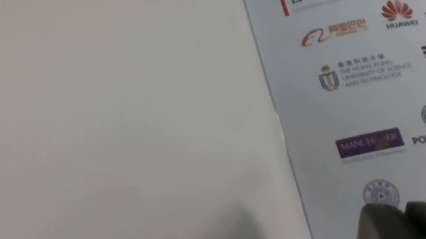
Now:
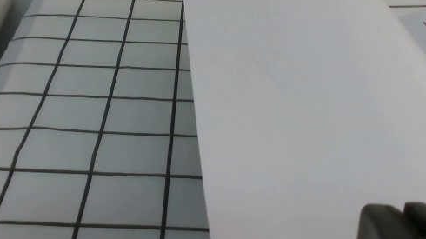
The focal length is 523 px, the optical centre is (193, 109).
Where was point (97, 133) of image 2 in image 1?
out of view
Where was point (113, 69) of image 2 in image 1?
out of view
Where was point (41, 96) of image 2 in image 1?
out of view
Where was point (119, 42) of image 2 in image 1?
out of view
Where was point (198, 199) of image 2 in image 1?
out of view
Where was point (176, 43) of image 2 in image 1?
out of view
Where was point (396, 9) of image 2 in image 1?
out of view
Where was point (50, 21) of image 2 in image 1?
out of view
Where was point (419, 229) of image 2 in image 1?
on the gripper
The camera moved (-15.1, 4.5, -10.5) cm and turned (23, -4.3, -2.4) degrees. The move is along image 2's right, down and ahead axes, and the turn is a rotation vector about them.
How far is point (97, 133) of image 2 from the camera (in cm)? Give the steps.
In image 1: out of view, so can't triangulate
Depth: about 36.4 cm
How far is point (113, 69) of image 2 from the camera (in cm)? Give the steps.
In image 1: out of view, so can't triangulate
Depth: about 42.4 cm
